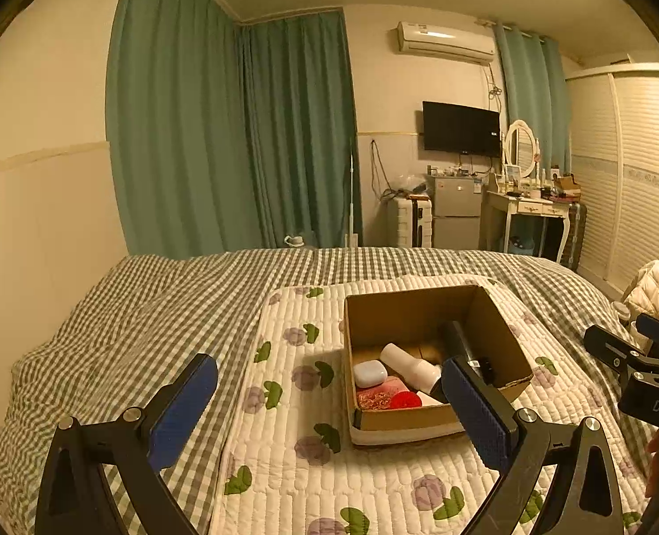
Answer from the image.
Input: How do point (147, 125) and point (392, 73) compare, which is closer to the camera? Reply in plain English.
Output: Point (147, 125) sits closer.
Input: How do point (253, 138) and point (404, 421) compare, which is closer to the camera? Reply in plain English.
Output: Point (404, 421) sits closer.
Input: Range to point (418, 144)? Reply in plain English.
Output: Point (418, 144) sits about 6.8 ft away.
Input: What's the camera depth reading for point (524, 237)? Reply in plain English.
Output: Point (524, 237) sits about 6.7 ft away.
Input: how far point (404, 421) from point (421, 94)
Reply in plain English.
Output: Approximately 8.0 ft.
